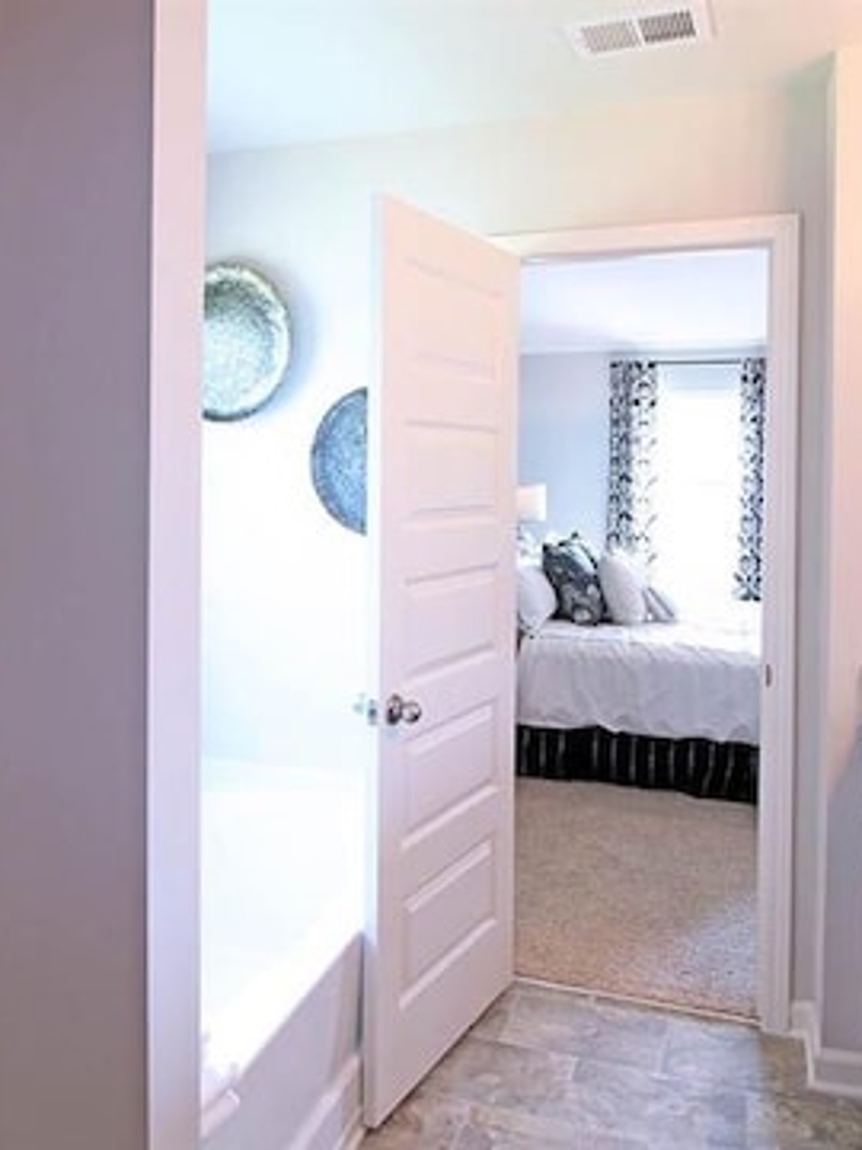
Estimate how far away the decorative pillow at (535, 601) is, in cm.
536.3
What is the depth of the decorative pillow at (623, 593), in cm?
557.4
